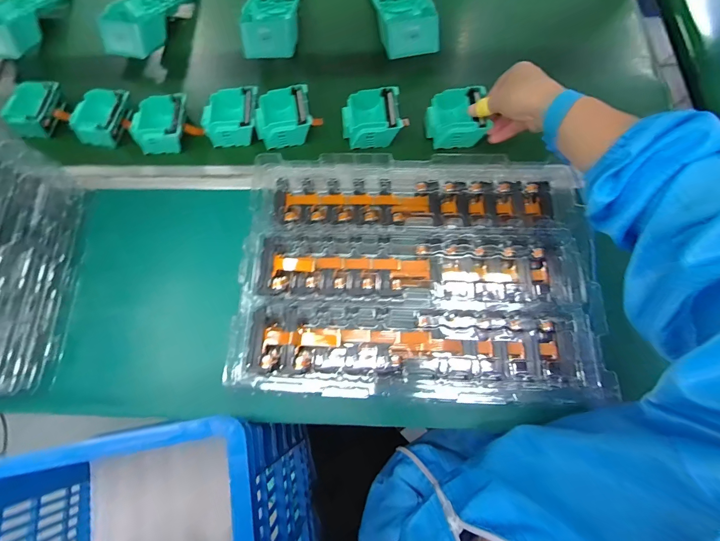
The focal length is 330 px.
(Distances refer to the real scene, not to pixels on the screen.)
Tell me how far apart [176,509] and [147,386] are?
34.6 cm

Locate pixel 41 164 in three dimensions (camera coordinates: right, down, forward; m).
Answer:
(-0.389, -0.129, 0.408)

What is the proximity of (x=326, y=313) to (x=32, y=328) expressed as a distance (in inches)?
13.89

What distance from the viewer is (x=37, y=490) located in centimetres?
56.6

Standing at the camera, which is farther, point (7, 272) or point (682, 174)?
point (7, 272)

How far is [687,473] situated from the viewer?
0.191 m

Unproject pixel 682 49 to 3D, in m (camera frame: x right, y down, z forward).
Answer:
(0.588, -0.403, 0.608)

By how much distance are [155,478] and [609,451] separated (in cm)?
77.9

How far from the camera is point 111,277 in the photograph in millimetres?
468

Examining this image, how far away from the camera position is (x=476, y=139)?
479 millimetres

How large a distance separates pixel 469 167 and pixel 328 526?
2.249 ft

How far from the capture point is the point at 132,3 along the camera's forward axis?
0.598m

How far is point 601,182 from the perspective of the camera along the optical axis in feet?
1.012

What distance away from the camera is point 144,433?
0.343 meters

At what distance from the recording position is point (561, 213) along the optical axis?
0.406m

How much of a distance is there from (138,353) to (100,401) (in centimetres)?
7.3

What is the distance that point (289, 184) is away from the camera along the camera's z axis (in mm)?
431

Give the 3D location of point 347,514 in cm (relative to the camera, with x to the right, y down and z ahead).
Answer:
(-2.5, 48.7, 66.8)

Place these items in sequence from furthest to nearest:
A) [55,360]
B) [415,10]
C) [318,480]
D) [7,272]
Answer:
[318,480] → [415,10] → [55,360] → [7,272]

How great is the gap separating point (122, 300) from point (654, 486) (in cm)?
59.0

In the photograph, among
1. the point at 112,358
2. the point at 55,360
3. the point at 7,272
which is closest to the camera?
the point at 7,272

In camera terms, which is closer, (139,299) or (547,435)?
(547,435)

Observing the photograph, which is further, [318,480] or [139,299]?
[318,480]
